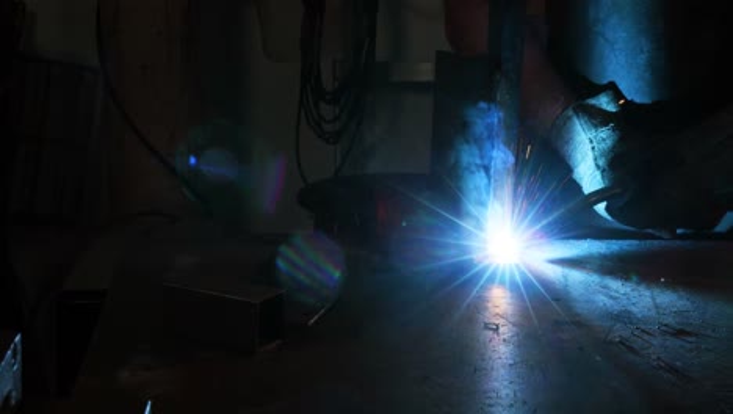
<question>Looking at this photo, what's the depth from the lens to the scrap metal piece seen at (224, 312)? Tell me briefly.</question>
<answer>Around 0.89 m.</answer>
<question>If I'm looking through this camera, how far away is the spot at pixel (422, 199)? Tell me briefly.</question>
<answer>Close to 1.25 m.</answer>
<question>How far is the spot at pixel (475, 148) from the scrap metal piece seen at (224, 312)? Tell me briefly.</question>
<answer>Best guess: 0.53 m.</answer>
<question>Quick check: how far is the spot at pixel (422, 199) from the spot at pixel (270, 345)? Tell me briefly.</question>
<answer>Best guess: 0.42 m.</answer>
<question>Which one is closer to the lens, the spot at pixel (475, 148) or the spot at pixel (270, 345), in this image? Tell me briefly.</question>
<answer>It looks like the spot at pixel (270, 345) is nearer.</answer>
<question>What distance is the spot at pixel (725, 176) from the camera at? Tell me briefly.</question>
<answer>About 1.28 m.</answer>
